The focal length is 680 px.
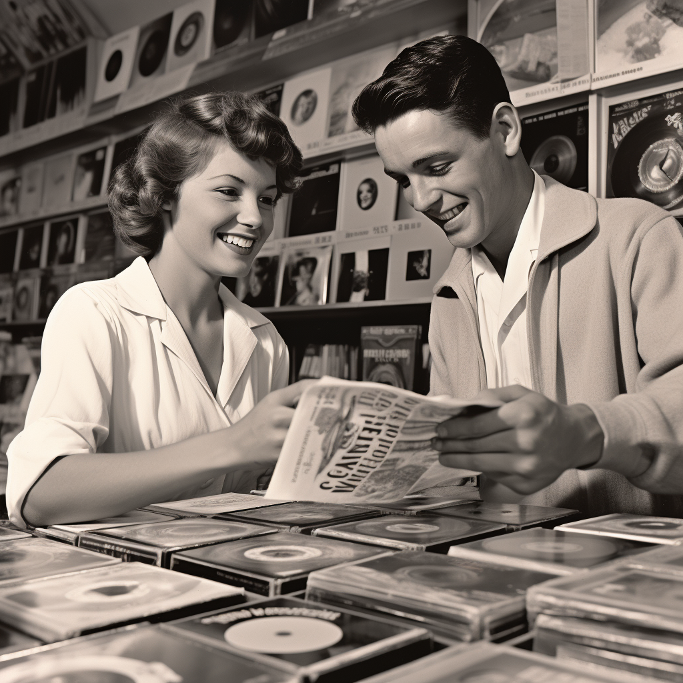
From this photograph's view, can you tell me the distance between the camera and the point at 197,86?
301cm

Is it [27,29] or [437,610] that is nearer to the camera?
[437,610]

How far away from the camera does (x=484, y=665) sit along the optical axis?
0.45m

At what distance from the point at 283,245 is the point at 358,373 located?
23.7 inches

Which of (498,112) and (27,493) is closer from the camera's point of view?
(27,493)

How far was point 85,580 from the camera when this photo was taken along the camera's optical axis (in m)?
0.65

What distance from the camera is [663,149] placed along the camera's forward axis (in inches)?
74.0

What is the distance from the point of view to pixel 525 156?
214 cm

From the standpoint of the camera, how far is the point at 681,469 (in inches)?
38.0

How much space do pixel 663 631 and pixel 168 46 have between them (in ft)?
10.9

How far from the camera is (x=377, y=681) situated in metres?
0.42

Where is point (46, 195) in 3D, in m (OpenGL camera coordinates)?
(-1.62, 0.80, -3.73)

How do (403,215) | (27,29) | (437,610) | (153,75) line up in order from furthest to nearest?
(27,29) → (153,75) → (403,215) → (437,610)

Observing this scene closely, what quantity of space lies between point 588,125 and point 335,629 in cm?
187

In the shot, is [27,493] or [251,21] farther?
[251,21]

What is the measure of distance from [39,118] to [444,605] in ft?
12.8

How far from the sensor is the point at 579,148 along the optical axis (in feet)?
6.66

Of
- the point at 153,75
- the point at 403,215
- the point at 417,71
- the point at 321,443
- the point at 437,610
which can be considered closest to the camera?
the point at 437,610

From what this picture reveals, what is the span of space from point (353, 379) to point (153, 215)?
3.93ft

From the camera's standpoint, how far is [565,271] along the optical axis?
4.35 ft

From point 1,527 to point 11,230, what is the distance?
3.39 metres

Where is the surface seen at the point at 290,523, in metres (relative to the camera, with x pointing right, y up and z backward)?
(-0.07, -0.24, -0.90)

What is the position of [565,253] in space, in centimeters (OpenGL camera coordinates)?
(44, 17, -133)
